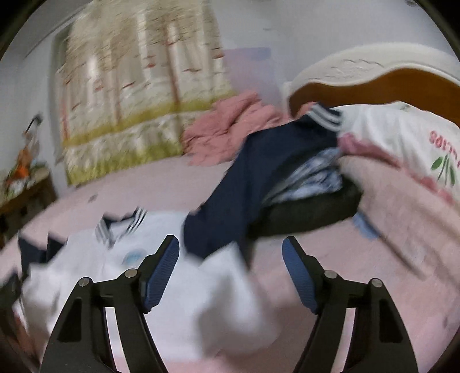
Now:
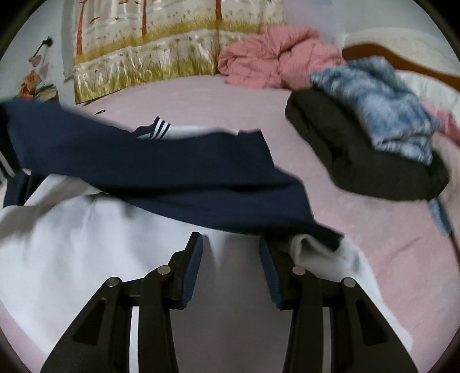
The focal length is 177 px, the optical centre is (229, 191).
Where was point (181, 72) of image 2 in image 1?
[154, 156]
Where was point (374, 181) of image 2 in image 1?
[271, 226]
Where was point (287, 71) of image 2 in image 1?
[236, 143]
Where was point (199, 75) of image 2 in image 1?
[169, 158]
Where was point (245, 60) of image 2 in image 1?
[203, 139]
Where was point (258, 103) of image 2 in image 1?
[211, 181]
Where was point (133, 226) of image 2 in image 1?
hidden
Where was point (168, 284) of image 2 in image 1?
on the gripper
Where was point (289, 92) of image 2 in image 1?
hidden
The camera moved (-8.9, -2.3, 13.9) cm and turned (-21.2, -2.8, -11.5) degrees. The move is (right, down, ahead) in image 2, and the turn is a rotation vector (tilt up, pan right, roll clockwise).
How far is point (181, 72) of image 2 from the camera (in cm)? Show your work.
Match in image 1: (154, 156)
Lens distortion: too large to triangulate
Estimated depth ≈ 94.2 cm
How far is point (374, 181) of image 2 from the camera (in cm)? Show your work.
Match in image 1: (271, 226)
Lens distortion: too large to triangulate
Estimated depth ≈ 15.9 cm
